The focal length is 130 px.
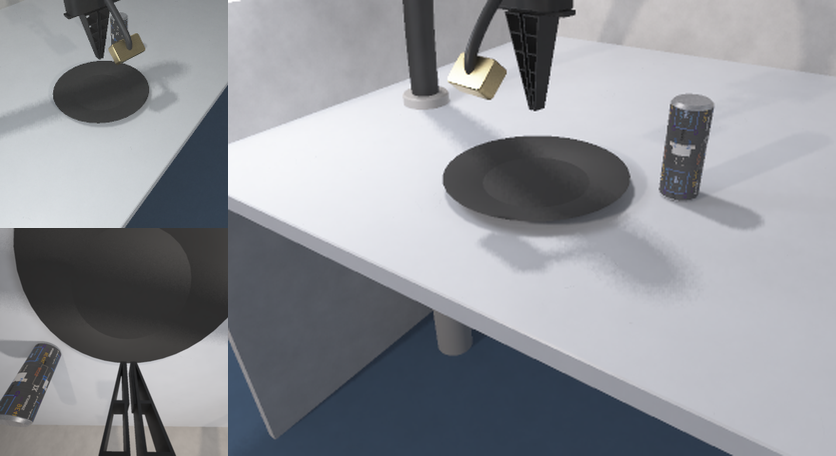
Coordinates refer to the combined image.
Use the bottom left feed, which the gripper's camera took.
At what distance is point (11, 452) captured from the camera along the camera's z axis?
31.77 inches

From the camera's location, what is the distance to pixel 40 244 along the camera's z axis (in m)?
0.130

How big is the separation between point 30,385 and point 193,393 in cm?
41.8

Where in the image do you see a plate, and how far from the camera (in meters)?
(126, 287), 0.165 meters

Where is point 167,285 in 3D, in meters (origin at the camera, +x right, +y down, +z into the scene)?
(0.065, -0.069, 0.160)

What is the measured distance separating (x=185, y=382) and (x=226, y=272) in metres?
0.281

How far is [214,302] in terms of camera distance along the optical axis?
0.163 meters

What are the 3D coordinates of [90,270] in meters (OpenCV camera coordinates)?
(-0.027, -0.084, 0.152)

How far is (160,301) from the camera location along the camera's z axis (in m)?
0.175

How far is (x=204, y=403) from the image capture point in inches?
17.21

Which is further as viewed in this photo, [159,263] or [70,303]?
[70,303]

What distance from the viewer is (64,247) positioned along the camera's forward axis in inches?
5.27

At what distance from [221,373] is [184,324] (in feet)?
0.670

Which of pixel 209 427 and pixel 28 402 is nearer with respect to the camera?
pixel 28 402

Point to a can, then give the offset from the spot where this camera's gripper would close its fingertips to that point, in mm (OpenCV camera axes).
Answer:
(29, 386), offset (-138, 47, 94)

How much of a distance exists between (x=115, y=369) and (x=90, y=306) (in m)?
0.177

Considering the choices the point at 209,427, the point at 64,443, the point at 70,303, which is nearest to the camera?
the point at 70,303

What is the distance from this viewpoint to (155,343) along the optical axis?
227 mm

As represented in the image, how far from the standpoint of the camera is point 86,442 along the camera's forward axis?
29.19 inches
